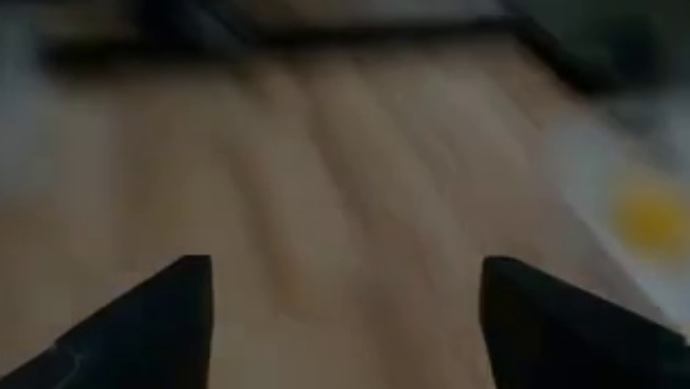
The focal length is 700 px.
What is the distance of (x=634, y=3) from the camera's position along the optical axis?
10.161 ft

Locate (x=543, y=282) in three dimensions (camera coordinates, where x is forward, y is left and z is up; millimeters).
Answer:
(98, -26, -12)

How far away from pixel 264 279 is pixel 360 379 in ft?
0.281

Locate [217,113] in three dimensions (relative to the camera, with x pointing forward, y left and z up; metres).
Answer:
(0.551, 0.102, 0.064)

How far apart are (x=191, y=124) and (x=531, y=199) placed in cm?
25.4

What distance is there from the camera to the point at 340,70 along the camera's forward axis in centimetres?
62.2

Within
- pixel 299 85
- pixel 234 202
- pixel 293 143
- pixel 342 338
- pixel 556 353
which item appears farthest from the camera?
pixel 299 85

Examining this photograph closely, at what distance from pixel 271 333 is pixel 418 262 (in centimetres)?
10.2

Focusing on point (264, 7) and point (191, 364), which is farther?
point (264, 7)

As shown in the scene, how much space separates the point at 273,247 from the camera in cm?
42.4

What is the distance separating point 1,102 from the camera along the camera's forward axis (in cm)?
44.2

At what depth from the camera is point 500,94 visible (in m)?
0.600

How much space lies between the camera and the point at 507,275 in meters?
0.101

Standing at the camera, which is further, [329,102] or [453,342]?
[329,102]

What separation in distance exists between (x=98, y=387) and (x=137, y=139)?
1.552 ft

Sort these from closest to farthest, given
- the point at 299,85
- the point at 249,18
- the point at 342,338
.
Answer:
the point at 342,338 → the point at 299,85 → the point at 249,18

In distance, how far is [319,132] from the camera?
1.761 ft

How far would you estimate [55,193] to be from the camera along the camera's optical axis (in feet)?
1.488

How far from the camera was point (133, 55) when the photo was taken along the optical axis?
2.075ft

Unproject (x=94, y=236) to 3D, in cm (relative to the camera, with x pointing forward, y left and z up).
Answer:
(42.1, 15.4, -2.6)

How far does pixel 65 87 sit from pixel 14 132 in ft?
0.412

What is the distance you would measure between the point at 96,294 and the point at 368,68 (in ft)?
1.108

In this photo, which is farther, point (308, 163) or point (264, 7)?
point (264, 7)
